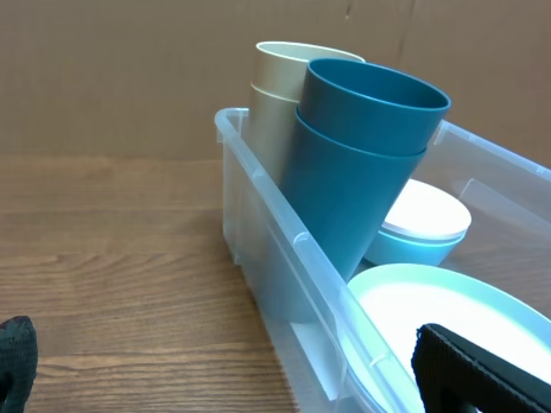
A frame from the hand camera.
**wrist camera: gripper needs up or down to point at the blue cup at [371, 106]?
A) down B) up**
B

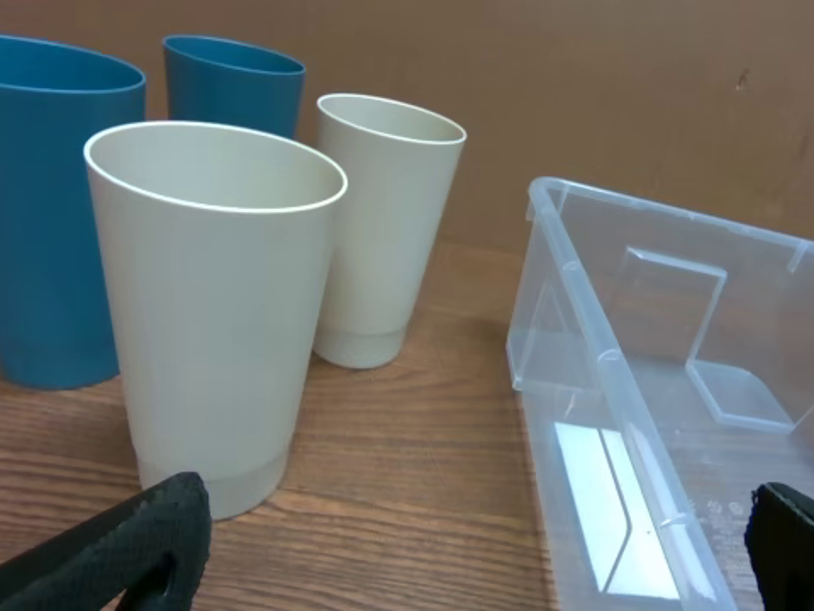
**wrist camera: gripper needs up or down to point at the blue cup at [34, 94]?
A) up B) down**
A

